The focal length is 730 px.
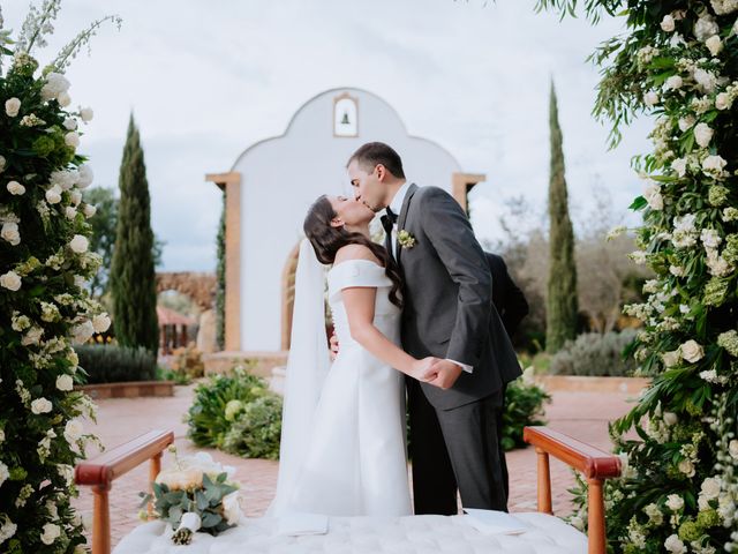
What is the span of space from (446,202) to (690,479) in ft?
5.04

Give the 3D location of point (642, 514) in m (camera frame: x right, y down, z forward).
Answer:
(1.22, 1.05, 3.26)

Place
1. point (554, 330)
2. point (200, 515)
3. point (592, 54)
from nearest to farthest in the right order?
point (200, 515)
point (592, 54)
point (554, 330)

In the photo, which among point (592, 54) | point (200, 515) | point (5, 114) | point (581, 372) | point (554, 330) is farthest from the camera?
point (554, 330)

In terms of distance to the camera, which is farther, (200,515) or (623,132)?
(623,132)

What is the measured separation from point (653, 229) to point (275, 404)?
18.6ft

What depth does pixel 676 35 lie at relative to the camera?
3150 mm

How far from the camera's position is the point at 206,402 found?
8.72 meters

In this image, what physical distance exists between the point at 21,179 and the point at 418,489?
7.22 feet

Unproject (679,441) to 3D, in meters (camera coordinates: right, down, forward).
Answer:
(1.30, 0.69, 3.07)

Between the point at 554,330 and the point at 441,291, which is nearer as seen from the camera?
the point at 441,291

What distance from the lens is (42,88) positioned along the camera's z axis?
3.14m

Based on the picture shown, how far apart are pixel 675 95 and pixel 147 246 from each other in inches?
628

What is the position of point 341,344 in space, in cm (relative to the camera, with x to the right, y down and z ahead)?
(-12, 31, 335)

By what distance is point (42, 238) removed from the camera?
3.17m

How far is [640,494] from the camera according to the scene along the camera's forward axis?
3268 millimetres

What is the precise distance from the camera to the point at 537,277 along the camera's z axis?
22.9 m

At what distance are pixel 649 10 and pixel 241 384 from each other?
6.87m

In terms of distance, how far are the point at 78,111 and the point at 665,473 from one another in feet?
9.99

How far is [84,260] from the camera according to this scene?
3311mm

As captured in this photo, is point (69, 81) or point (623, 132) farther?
point (623, 132)

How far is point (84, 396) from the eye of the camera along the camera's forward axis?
11.2ft

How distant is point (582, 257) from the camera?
2272cm
